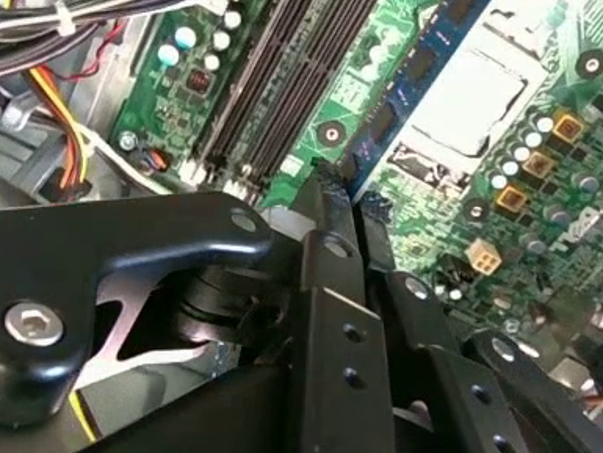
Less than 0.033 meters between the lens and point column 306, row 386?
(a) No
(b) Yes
(a)
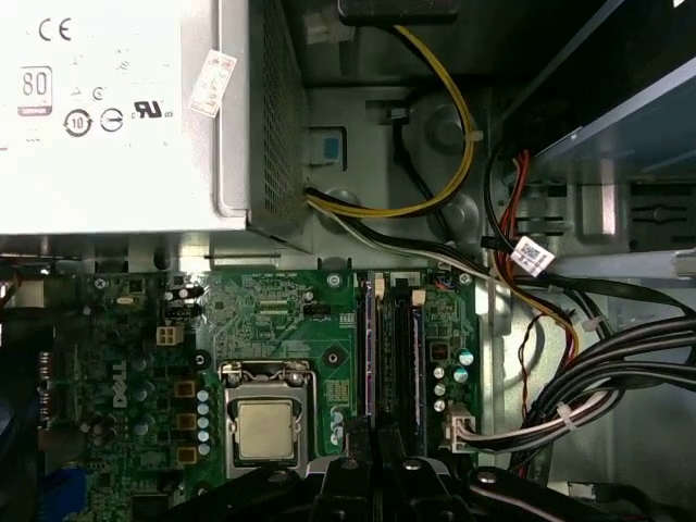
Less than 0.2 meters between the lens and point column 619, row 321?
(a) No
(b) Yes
(a)
